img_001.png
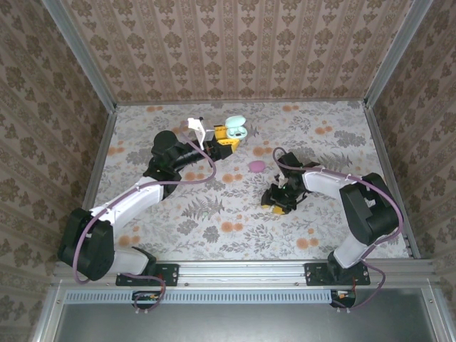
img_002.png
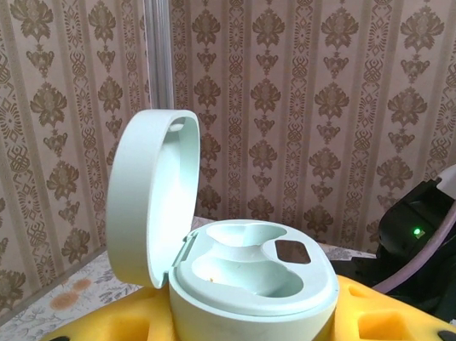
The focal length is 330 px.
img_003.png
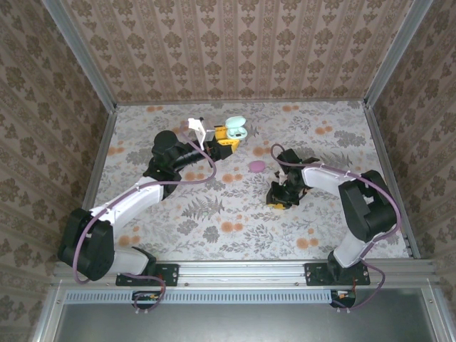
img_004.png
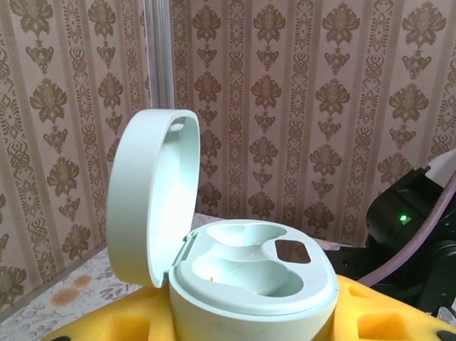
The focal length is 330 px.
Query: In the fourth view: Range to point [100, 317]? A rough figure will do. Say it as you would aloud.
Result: seven centimetres
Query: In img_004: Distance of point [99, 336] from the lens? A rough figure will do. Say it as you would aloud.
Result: six centimetres
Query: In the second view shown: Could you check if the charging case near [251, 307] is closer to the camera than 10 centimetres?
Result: yep
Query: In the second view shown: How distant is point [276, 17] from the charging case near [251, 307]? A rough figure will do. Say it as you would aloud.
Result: sixty-nine centimetres
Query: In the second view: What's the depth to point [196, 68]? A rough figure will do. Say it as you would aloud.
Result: seventy-six centimetres
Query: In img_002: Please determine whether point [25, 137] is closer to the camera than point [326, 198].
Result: yep
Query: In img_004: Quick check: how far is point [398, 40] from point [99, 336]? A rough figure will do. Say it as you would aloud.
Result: sixty-seven centimetres
